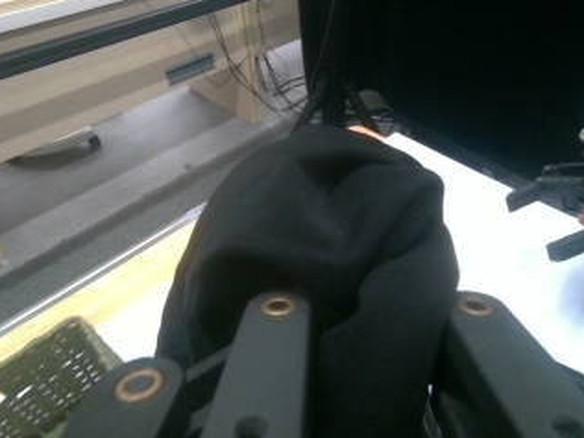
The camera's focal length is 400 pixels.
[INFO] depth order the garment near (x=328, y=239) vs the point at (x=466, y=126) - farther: point at (x=466, y=126)
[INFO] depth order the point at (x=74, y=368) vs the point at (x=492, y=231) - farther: point at (x=492, y=231)
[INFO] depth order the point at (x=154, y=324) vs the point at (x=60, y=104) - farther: point at (x=60, y=104)
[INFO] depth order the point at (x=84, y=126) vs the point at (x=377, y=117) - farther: point at (x=377, y=117)
